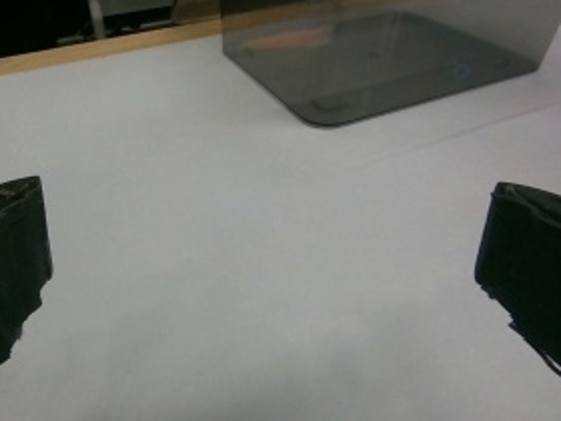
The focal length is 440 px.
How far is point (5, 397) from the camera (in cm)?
15.9
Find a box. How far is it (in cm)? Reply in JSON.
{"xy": [373, 25], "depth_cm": 25.7}
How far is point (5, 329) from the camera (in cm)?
7.2
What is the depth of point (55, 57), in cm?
45.2
